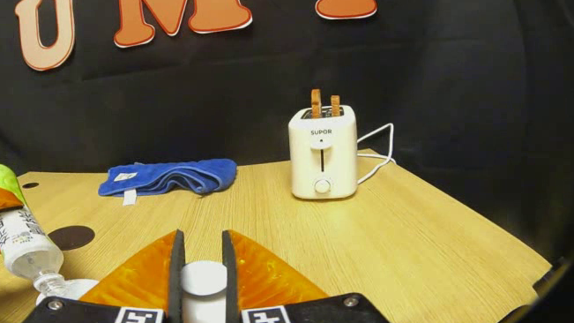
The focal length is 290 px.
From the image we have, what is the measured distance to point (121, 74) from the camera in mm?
598

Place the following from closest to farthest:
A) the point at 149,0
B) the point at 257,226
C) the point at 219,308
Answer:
the point at 219,308 → the point at 257,226 → the point at 149,0

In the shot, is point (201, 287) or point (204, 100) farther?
point (204, 100)

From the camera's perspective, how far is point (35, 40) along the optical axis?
514 millimetres

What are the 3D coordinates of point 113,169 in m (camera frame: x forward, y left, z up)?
(0.694, 0.485, -0.042)

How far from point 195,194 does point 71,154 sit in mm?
463

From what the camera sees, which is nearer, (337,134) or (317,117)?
(337,134)

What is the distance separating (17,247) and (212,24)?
62.5 cm

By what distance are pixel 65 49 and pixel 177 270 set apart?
0.807 metres

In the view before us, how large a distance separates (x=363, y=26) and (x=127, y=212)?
26.96 inches

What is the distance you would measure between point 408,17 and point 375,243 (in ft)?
1.795

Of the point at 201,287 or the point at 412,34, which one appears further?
the point at 412,34

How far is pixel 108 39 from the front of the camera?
0.555 metres

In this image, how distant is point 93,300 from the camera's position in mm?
76

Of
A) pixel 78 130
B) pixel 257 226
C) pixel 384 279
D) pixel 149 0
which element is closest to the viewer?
pixel 384 279

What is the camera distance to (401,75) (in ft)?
1.985

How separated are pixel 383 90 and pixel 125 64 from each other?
2.139ft

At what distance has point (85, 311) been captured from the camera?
6.3 cm

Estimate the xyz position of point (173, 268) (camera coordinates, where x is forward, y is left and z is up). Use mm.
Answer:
(110, 45, -56)

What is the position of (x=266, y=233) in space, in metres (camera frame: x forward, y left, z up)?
(0.425, 0.025, -0.126)

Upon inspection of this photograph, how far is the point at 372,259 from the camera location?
1.063 feet

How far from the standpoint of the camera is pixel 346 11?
54.5 centimetres

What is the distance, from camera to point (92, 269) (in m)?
0.304
